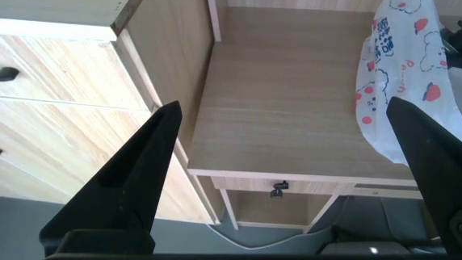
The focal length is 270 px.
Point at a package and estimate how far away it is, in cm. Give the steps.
Position in the image: (402, 73)
Opposite edges: (355, 98), (446, 62)
Size in the image = sqrt((446 - 355)^2 + (98 - 62)^2) = 98 px
Real size: about 15.0 cm
Distance = focal length * real size / size in the image = 270 * 15.0 / 98 = 41.3 cm
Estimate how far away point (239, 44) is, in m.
0.613
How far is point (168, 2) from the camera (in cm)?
37.6
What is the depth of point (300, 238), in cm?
101.6
